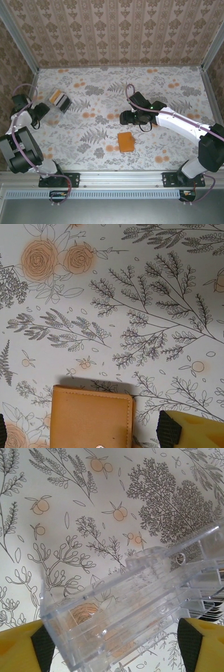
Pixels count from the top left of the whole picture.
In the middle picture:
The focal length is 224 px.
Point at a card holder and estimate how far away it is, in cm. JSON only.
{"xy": [91, 428], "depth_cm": 19.7}
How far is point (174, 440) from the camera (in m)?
0.08
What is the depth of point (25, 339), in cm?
23.0
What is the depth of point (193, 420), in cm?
7.8
